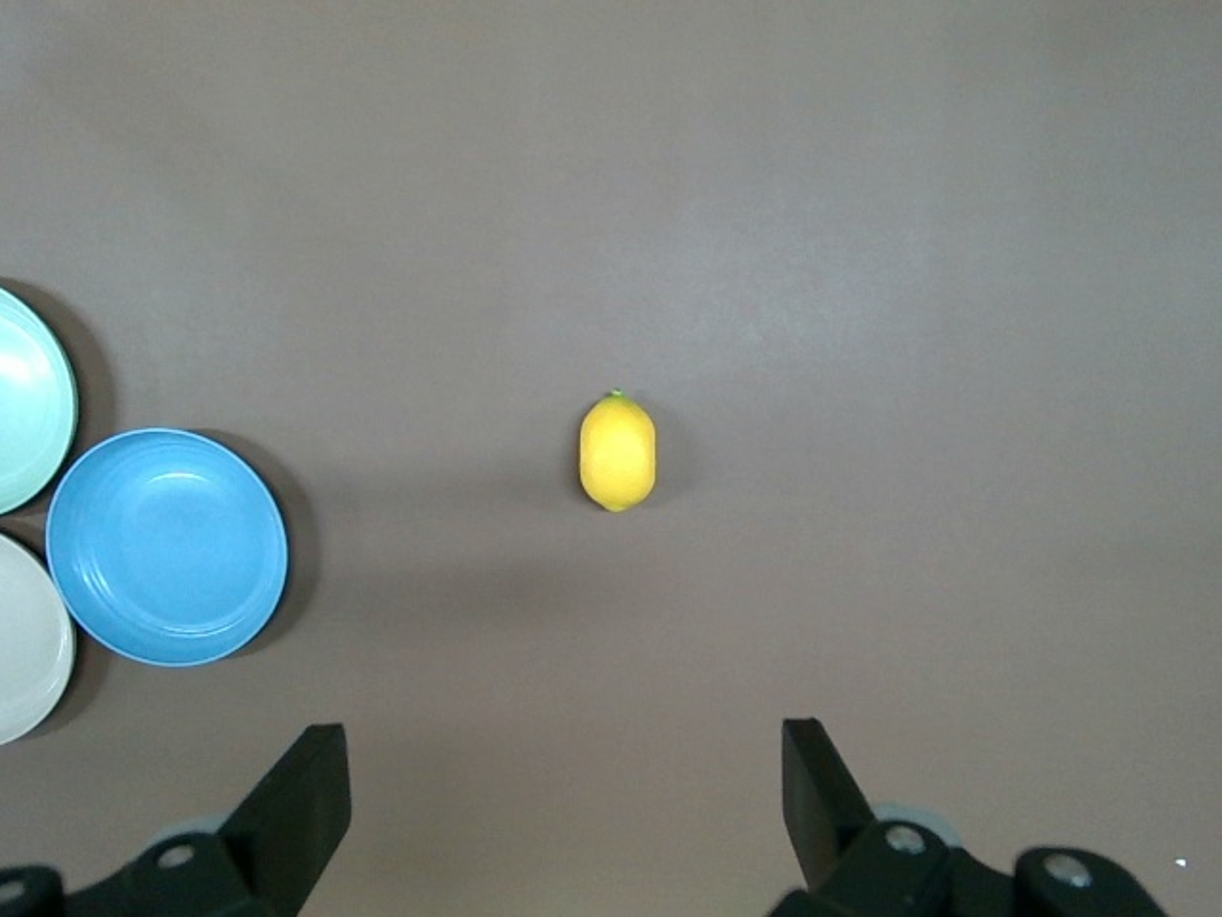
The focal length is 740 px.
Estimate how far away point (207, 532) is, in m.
0.613
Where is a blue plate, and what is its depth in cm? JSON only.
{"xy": [167, 543], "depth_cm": 61.4}
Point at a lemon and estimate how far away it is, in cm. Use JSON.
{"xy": [617, 428], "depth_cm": 54.8}
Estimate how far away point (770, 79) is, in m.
0.567
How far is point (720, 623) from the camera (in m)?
0.621
